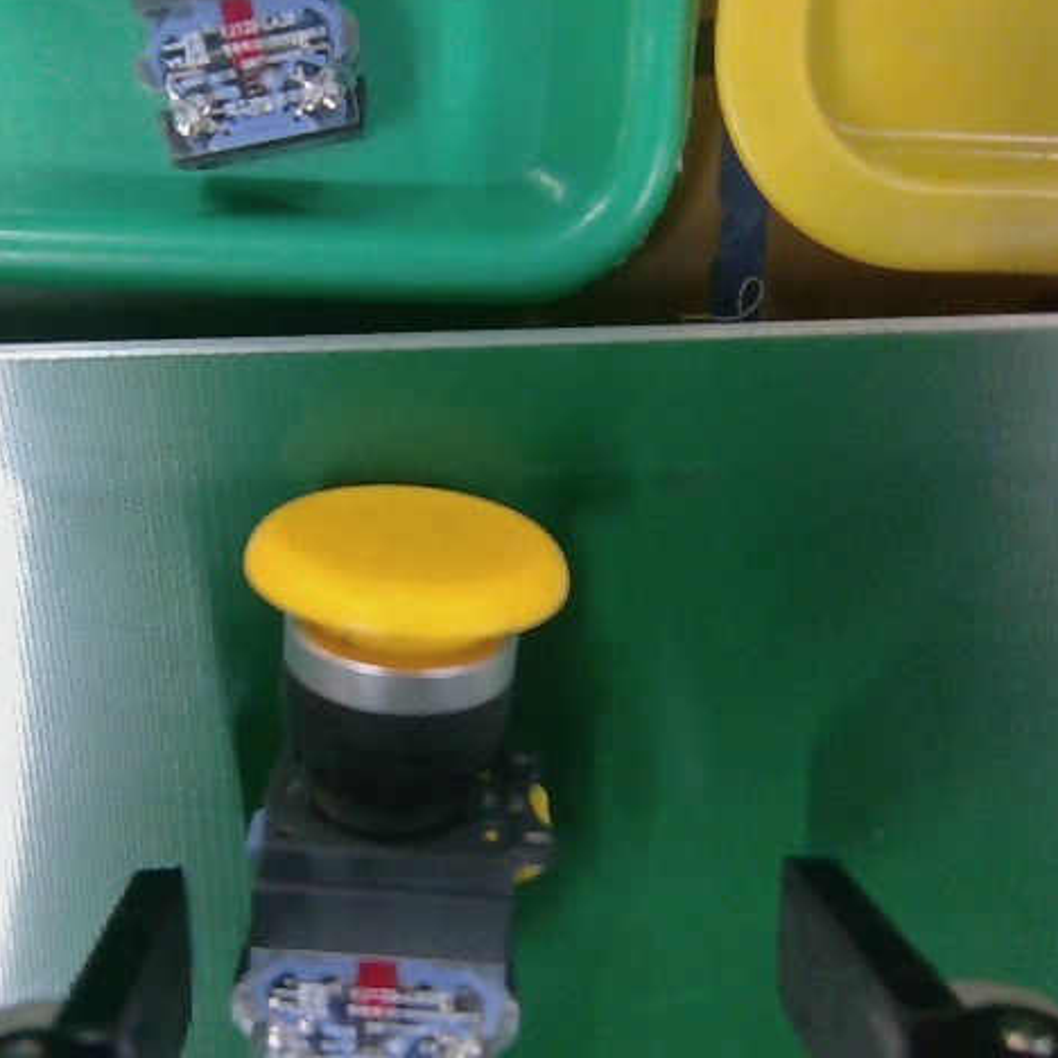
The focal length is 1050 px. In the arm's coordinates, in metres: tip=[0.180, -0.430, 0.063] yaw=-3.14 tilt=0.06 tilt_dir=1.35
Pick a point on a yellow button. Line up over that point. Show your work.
Yellow button: at (412, 577)
Going straight down, the gripper lands at: (477, 893)
Offset right in the image: about -0.009 m
Offset up in the image: about 0.056 m
Image right, in the arm's axes = (cos(yaw), sin(yaw)) = (cos(-3.14), sin(-3.14)) = (-1.000, -0.002)
Image up, in the arm's axes = (-sin(yaw), cos(yaw)) = (0.002, -1.000)
Move = offset right * image right + offset up * image up = -0.009 * (-1.000, -0.002) + 0.056 * (0.002, -1.000) = (0.009, -0.056) m
Target = tip + move = (0.180, -0.430) + (0.009, -0.056) = (0.189, -0.486) m
Length of the move = sqrt(0.009^2 + (-0.056)^2) = 0.057 m
Lined up to begin with (within 0.02 m)? 0.057 >= 0.02, so no
